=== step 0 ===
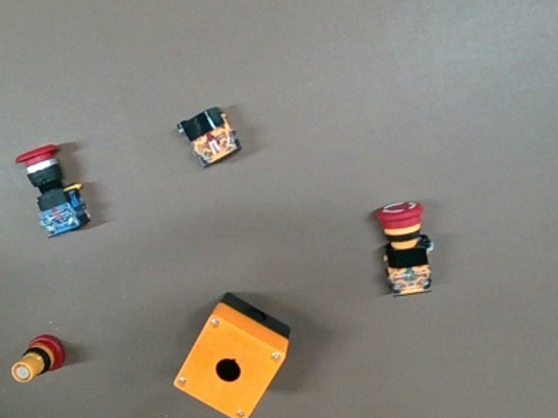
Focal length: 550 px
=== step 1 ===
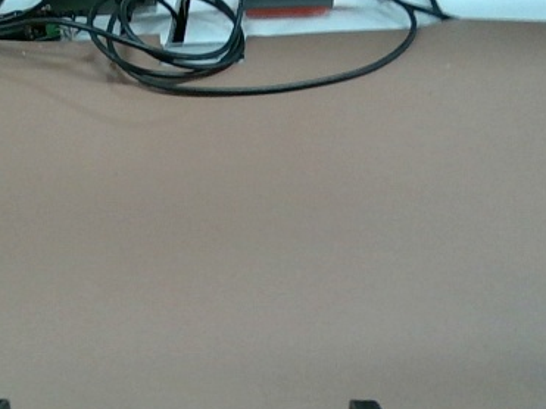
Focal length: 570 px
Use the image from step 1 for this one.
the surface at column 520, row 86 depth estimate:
0.489 m
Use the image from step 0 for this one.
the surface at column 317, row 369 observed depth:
0.513 m
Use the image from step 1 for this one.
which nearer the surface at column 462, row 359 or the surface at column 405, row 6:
the surface at column 462, row 359
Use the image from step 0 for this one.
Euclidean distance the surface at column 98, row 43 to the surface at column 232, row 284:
0.244 m
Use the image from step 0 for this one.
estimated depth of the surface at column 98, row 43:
0.485 m
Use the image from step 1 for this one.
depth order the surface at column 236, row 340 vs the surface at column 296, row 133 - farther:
the surface at column 296, row 133
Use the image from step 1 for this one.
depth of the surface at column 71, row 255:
0.379 m
